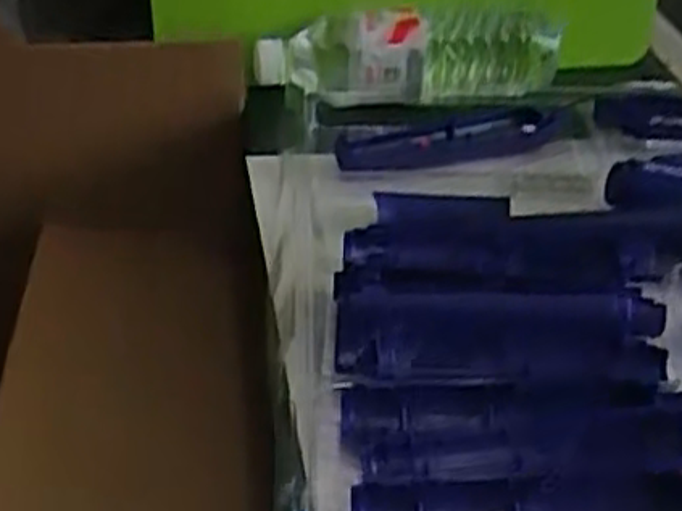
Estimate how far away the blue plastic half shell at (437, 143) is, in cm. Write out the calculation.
Edge pixels: (336, 158), (568, 122)
Actual span ≈ 16.9 cm
Span in pixels = sqrt((568 - 336)^2 + (158 - 122)^2) = 235 px
Focal length ≈ 1010 px
Depth = focal length * actual span / span in pixels = 1010 * 16.9 / 235 = 72.6 cm
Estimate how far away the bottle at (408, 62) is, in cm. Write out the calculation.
Edge pixels: (255, 60), (560, 52)
Actual span ≈ 24.0 cm
Span in pixels = sqrt((560 - 255)^2 + (60 - 52)^2) = 305 px
Depth = focal length * actual span / span in pixels = 1010 * 24.0 / 305 = 79.5 cm
